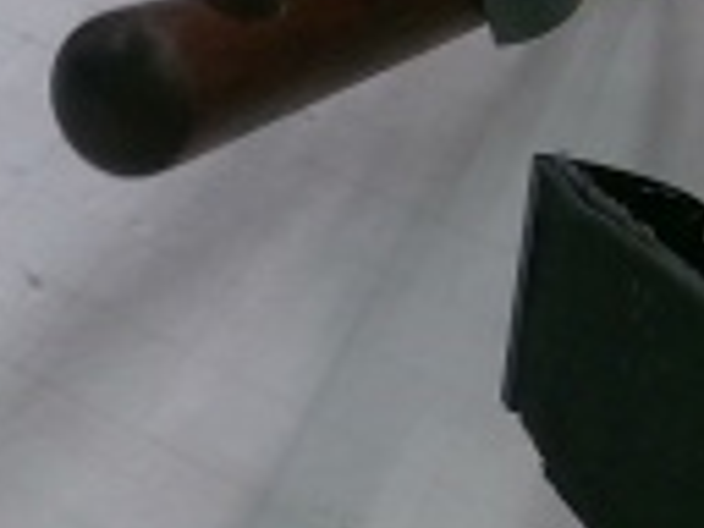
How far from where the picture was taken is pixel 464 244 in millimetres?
254

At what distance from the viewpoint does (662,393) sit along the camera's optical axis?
0.090m

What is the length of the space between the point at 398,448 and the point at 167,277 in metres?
0.052

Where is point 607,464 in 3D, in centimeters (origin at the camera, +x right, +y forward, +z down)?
(1.8, 9.7, 1.5)

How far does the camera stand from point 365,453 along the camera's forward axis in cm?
21.4

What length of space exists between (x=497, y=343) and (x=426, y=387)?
0.77 inches

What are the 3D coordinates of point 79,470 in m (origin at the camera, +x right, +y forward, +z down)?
(-0.045, 0.196, 0.034)

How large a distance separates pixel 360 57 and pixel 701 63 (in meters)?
0.187

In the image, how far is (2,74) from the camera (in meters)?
0.253

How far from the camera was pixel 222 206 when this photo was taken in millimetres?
244

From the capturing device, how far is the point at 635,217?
9.5 cm

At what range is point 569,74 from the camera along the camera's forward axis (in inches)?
11.87

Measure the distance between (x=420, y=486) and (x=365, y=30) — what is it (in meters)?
0.091

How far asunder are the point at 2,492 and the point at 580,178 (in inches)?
4.83

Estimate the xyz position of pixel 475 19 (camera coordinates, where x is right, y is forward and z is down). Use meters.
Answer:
(0.018, 0.190, -0.038)

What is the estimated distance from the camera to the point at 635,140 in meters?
0.290

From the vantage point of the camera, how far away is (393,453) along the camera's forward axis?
0.708 ft
